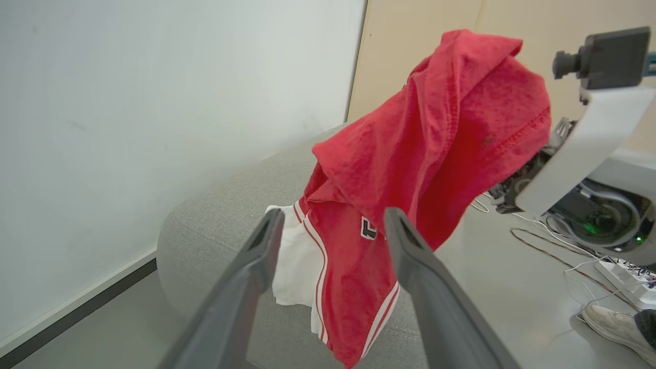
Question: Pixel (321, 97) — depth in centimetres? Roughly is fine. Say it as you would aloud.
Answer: One hundred thirty-three centimetres

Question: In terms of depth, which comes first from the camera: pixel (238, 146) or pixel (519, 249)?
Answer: Pixel (238, 146)

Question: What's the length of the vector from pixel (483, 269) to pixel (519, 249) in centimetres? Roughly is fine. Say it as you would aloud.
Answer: Thirty-one centimetres

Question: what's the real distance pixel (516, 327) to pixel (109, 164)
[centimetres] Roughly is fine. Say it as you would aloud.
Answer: One hundred twenty-six centimetres

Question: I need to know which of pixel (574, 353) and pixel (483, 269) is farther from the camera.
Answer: Pixel (483, 269)

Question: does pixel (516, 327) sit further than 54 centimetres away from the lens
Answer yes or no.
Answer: Yes

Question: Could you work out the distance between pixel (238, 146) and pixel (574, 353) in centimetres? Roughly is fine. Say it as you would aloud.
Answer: One hundred thirty centimetres

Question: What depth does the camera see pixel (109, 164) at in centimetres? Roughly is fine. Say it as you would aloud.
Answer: Fifty-three centimetres

